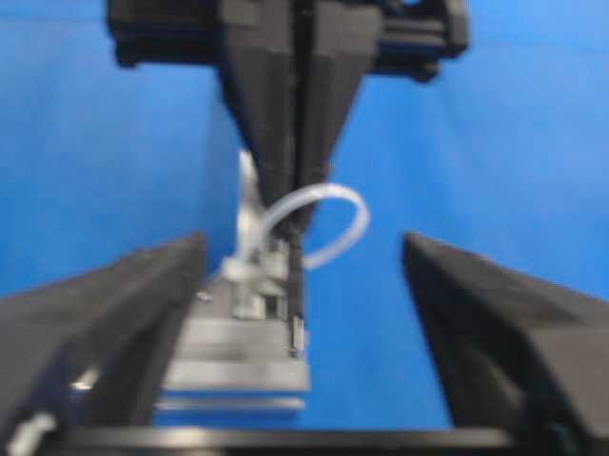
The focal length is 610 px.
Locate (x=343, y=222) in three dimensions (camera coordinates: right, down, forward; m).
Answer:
(0.026, -0.001, 0.314)

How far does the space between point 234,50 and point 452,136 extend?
20.7 centimetres

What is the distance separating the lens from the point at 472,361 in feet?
0.40

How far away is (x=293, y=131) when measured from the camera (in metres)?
0.22

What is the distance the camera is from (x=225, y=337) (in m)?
0.24

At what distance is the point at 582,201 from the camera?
341mm

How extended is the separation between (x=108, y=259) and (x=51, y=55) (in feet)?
0.52

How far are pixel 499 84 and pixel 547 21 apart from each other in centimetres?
10.2

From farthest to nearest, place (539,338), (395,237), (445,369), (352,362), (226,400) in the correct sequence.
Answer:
(395,237)
(352,362)
(226,400)
(445,369)
(539,338)

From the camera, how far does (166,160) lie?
0.33m

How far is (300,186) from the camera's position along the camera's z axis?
219mm

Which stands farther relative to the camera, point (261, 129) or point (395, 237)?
point (395, 237)

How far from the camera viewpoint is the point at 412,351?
0.27 meters

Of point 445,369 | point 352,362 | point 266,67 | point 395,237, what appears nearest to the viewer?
point 445,369

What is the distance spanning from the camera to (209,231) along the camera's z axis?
0.994 feet

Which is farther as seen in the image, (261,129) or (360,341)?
(360,341)

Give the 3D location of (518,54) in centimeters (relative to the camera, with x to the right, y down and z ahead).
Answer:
(15.9, -12.0, 42.7)

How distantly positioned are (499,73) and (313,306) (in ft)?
0.76

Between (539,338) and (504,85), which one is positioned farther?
(504,85)

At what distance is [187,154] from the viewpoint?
1.095 ft

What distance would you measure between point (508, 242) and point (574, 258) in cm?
3.5

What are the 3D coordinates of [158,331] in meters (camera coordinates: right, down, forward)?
(-0.029, 0.023, 0.132)

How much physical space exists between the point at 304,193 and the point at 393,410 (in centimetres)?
10.5
